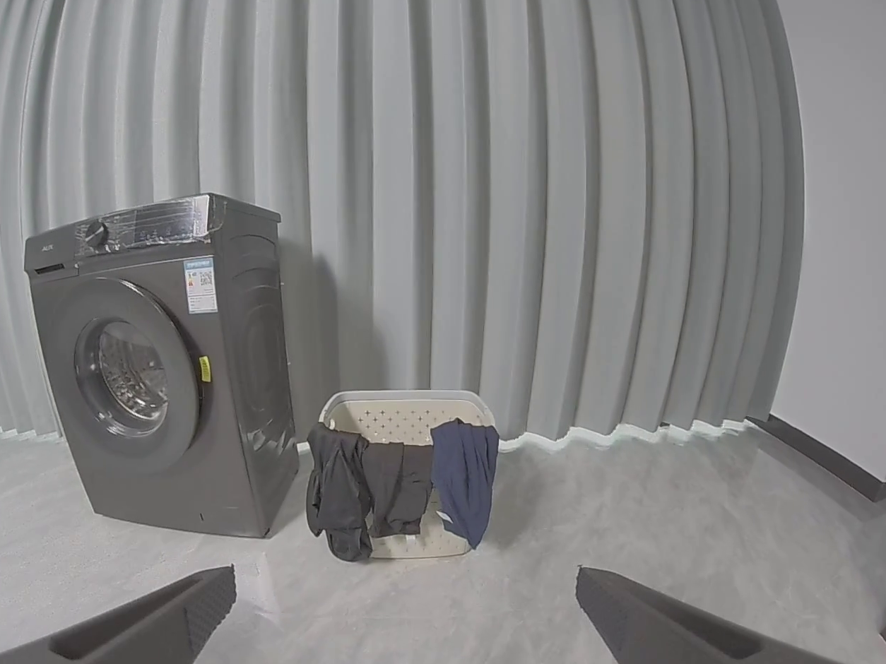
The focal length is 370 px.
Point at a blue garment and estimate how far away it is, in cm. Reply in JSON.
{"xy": [465, 450], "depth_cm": 70.8}
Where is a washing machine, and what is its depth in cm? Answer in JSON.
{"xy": [159, 310], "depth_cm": 66.2}
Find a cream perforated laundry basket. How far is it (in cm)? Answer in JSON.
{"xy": [380, 416], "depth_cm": 99.2}
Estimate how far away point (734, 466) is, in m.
1.137
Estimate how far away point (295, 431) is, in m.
1.215
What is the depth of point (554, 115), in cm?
103.8
